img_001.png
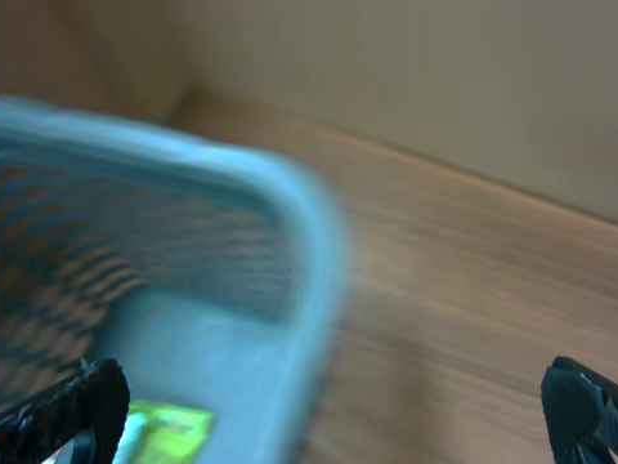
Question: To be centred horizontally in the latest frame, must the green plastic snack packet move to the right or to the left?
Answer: Right.

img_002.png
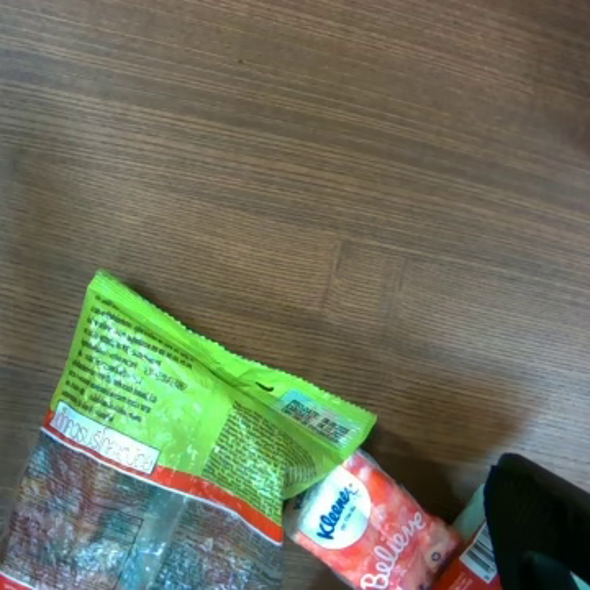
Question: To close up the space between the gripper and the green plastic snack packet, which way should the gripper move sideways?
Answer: Left.

